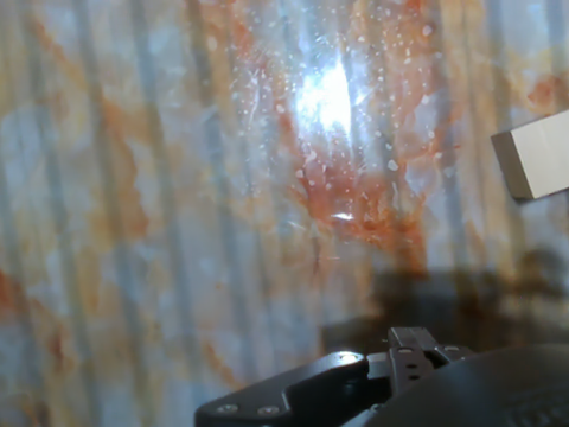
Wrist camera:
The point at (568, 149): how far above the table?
4.8 centimeters
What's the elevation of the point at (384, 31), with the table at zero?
0.0 centimeters
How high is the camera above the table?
42.7 centimeters
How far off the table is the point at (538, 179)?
4.8 centimeters
